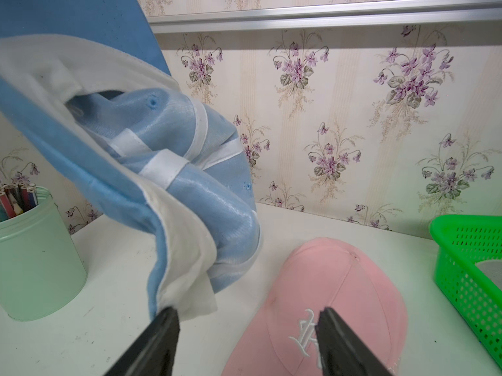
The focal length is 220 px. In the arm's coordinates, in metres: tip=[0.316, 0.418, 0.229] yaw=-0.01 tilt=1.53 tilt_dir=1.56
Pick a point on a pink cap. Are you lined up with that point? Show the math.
Pink cap: at (329, 275)
Spot straight below the gripper: below the image
Gap right in the image ≈ 0.097 m
Gap up in the image ≈ 0.122 m
Image right, in the arm's axes = (cos(yaw), sin(yaw)) = (cos(-0.01), sin(-0.01)) = (1.000, -0.010)
Image up, in the arm's axes = (-sin(yaw), cos(yaw)) = (0.010, 1.000)
Move = gap right × image right + gap up × image up = 0.097 × (1.000, -0.010) + 0.122 × (0.010, 1.000) = (0.098, 0.121) m
New position = tip + move = (0.316, 0.418) + (0.098, 0.121) = (0.414, 0.539) m
Distance to move = √(0.098² + 0.121²) = 0.156 m
Lined up (within 0.02 m)? 0.156 ≥ 0.02, so no
